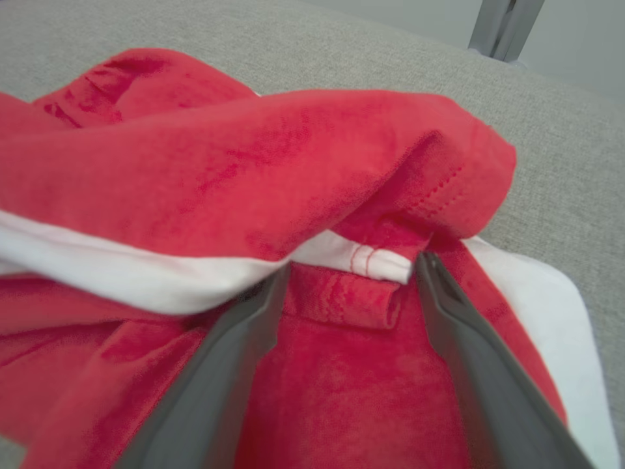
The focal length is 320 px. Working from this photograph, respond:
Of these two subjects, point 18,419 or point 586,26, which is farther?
point 586,26

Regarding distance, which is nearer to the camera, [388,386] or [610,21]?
[388,386]

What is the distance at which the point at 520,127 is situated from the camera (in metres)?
0.166

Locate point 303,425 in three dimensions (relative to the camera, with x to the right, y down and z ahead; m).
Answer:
(-0.003, 0.054, 0.090)

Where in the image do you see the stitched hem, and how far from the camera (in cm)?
[373,261], 9.9 cm

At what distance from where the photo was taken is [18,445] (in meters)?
0.099

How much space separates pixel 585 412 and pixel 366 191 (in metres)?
0.091

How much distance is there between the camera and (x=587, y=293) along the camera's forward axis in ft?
0.361

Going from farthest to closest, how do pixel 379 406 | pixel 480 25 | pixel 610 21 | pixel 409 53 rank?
pixel 480 25 → pixel 610 21 → pixel 409 53 → pixel 379 406

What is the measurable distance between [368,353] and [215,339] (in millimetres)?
48

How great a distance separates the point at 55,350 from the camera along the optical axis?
0.330 ft

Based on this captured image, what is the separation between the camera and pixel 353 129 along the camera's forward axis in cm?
8.6

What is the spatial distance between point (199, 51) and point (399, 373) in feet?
0.731

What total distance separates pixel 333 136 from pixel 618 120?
20.8 centimetres

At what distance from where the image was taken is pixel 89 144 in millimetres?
92

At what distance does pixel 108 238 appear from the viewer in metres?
0.086

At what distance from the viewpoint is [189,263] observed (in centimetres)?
8.2

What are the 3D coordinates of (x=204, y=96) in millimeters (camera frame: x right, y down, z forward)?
(-42, -54, 129)
